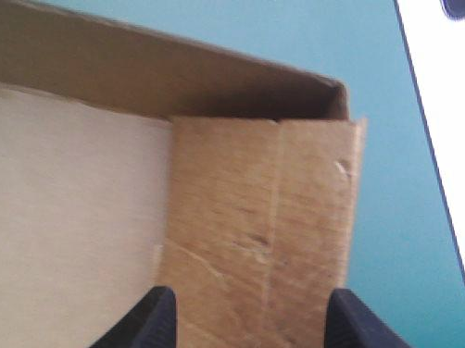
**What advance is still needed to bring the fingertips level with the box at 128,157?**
12.8 cm

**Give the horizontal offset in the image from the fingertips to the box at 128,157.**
left by 6.3 cm

